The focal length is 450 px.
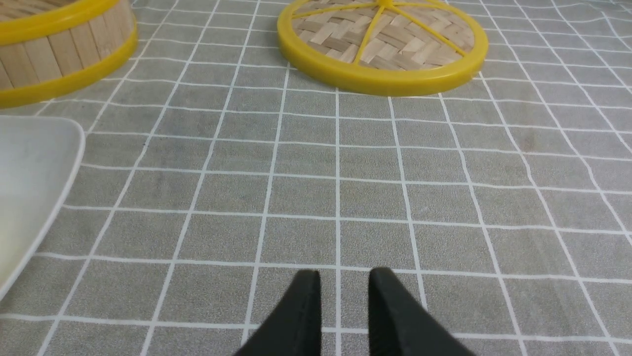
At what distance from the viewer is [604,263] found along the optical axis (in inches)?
10.98

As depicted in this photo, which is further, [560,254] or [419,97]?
[419,97]

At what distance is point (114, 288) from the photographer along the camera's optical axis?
24.9cm

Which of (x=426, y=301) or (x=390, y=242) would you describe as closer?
(x=426, y=301)

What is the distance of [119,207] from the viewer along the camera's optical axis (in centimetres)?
29.4

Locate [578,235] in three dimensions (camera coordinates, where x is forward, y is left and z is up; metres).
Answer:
(0.296, -0.167, -0.032)

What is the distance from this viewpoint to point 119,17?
0.41 meters

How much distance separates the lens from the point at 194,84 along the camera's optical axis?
41.2cm

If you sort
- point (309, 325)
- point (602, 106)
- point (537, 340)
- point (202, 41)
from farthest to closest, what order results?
1. point (202, 41)
2. point (602, 106)
3. point (537, 340)
4. point (309, 325)

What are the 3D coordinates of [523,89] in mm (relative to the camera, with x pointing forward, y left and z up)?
(435, -191, 94)

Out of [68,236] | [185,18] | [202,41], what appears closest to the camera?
[68,236]

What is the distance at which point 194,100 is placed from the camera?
1.291 ft

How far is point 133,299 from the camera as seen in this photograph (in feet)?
0.80

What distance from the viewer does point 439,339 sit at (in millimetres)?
81

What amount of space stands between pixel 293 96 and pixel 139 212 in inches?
6.93

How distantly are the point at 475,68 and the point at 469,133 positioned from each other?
0.312 feet

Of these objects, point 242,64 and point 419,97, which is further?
point 242,64

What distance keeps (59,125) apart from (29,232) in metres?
0.09

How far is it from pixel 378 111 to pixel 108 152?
221mm

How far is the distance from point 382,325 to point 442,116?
0.32 meters

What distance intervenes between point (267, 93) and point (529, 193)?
0.23 meters

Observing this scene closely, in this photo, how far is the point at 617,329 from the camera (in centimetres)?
24.5

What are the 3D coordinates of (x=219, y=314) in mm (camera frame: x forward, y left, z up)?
(240, 56, -69)
